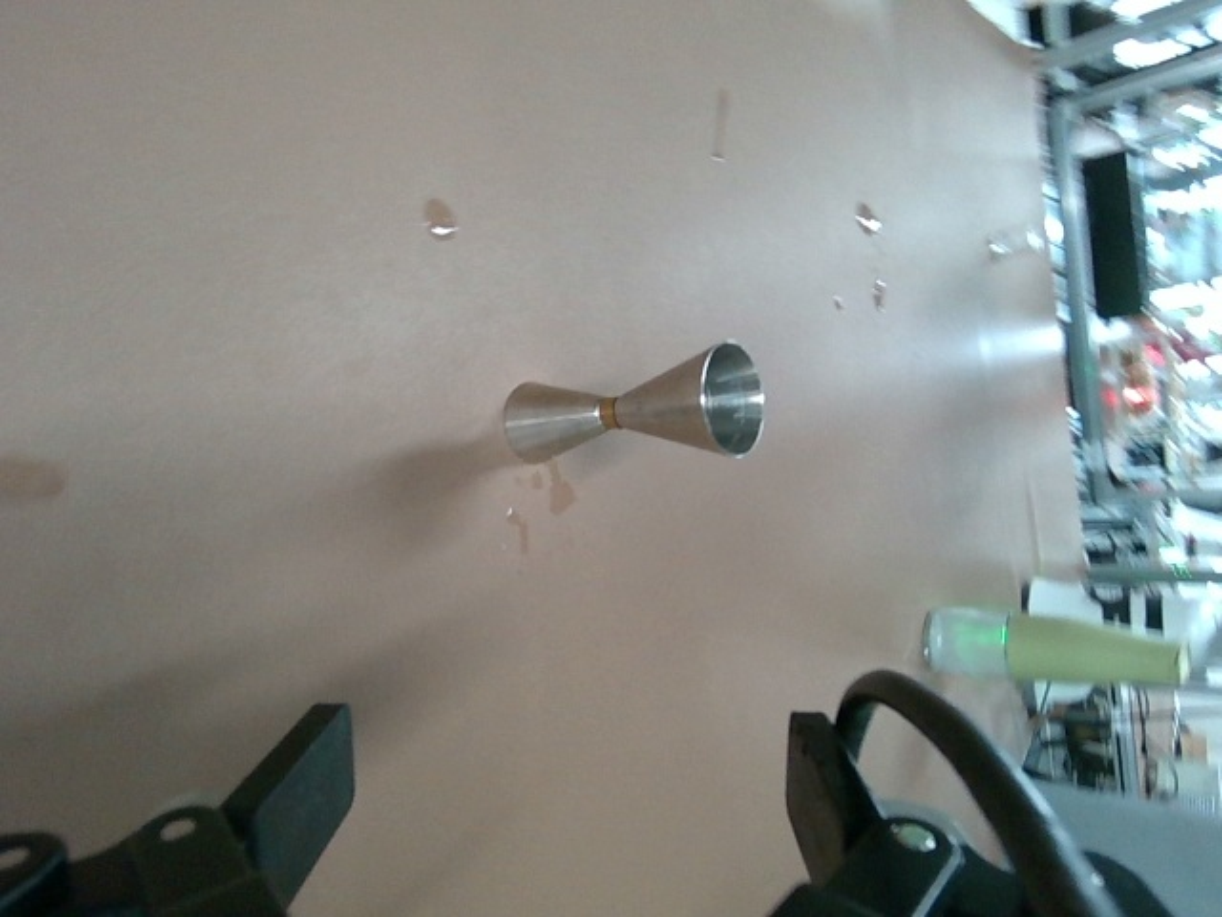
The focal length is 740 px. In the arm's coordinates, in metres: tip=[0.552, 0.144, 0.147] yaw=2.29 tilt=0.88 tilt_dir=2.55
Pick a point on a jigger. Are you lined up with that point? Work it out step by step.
Jigger: at (640, 404)
Where the gripper would land if lowered vertically: (257, 676)
Gap right in the image ~ 0.125 m
Gap up in the image ~ 0.106 m
Image right, in the arm's axes = (cos(yaw), sin(yaw)) = (cos(2.29), sin(2.29)) = (-0.659, 0.752)
Image up, in the arm's axes = (-sin(yaw), cos(yaw)) = (-0.752, -0.659)
Move = gap right * image right + gap up * image up = 0.125 * (-0.659, 0.752) + 0.106 * (-0.752, -0.659) = (-0.162, 0.024) m
Goal = tip + move = (0.552, 0.144) + (-0.162, 0.024) = (0.390, 0.168) m
Length of the move = sqrt((-0.162)**2 + 0.024**2) = 0.164 m
Lined up (within 0.02 m)? 0.164 >= 0.02, so no
